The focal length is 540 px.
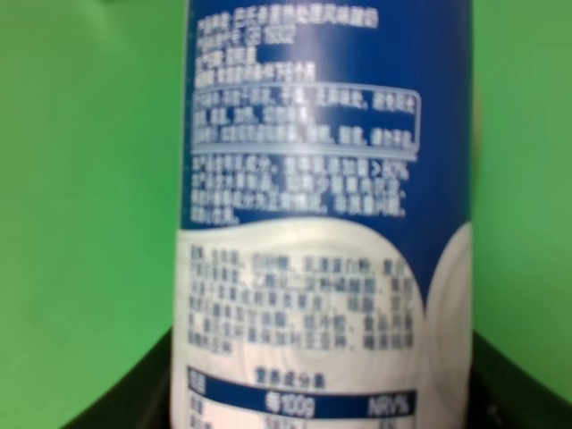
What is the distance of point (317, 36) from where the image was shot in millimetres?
74

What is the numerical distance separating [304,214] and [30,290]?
16.2cm

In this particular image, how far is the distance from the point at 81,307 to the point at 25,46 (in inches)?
4.10

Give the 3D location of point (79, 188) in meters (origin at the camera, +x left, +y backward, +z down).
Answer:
(0.079, -0.211, -0.009)

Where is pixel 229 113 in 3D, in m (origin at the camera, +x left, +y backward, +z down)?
(0.008, -0.077, -0.014)

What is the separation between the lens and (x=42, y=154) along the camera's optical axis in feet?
0.69

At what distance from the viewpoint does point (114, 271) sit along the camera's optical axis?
0.21 metres

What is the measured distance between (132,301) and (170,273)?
0.02m

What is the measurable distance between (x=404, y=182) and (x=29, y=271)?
170 millimetres

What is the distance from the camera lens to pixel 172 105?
0.22 metres

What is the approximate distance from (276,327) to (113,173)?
159mm

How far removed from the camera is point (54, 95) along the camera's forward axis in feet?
0.70

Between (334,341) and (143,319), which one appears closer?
(334,341)

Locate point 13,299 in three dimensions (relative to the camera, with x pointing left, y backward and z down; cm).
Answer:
(9.8, -19.9, 3.2)

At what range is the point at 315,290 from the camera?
2.85 inches

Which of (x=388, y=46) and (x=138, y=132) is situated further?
(x=138, y=132)

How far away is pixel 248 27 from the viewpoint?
0.08m

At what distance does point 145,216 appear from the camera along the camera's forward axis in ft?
0.70

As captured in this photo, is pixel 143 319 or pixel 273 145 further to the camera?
pixel 143 319

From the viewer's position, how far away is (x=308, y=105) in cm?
7.4
